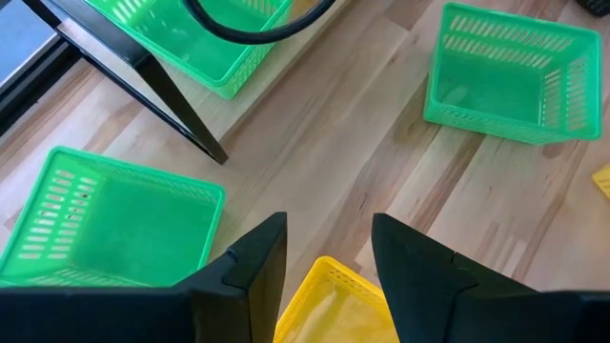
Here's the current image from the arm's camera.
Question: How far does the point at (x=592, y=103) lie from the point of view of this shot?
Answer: about 27.6 cm

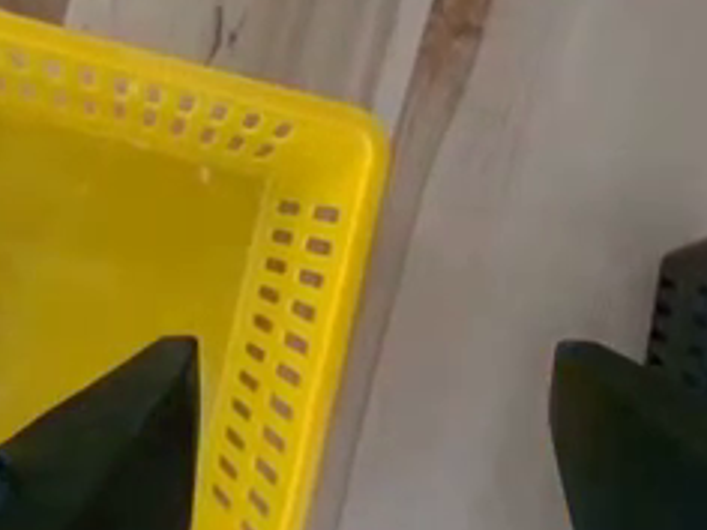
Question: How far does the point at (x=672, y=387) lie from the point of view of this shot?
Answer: about 9.6 cm

